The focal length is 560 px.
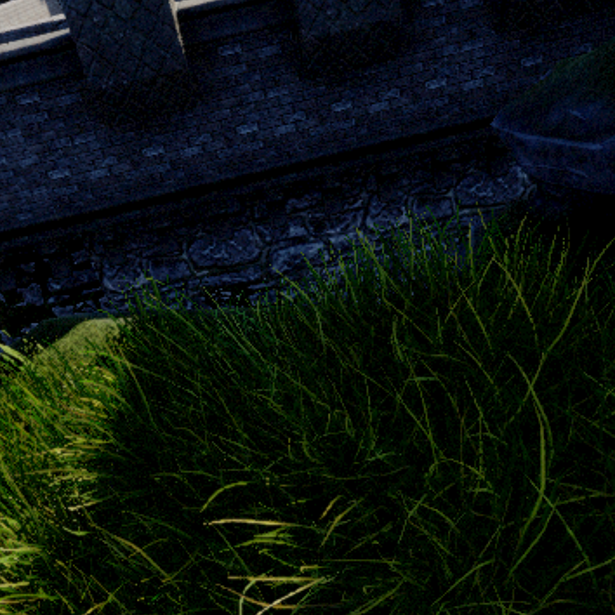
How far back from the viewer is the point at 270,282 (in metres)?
10.7

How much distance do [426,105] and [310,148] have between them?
1.94 metres

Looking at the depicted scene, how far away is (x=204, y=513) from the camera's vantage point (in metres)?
2.76

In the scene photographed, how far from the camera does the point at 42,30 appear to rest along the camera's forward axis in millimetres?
10356

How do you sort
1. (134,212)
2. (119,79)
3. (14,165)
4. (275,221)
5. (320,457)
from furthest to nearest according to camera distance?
(275,221) → (134,212) → (14,165) → (119,79) → (320,457)

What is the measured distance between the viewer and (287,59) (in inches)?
312

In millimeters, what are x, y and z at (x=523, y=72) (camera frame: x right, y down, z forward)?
(3328, -3702, 8748)

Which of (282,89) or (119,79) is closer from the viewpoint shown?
(119,79)

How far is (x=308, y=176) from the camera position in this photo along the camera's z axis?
9127mm

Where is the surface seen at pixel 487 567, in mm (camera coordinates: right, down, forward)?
(637, 929, 2193)

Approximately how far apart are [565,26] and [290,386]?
828cm

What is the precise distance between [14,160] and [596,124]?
763 centimetres

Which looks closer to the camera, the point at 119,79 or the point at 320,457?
the point at 320,457

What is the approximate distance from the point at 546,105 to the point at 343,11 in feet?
10.4

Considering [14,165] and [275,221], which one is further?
[275,221]

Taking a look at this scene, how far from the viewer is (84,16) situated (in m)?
6.62

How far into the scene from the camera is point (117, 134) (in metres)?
8.06

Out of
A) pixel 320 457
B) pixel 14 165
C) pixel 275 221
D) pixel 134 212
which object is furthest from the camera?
pixel 275 221

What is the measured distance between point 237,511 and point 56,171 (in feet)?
23.6

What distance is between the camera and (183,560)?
2.50 m

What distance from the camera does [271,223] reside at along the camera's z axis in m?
9.77

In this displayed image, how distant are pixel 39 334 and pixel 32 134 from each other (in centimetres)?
339

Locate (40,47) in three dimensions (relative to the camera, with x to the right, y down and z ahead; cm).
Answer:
(-375, -366, 718)
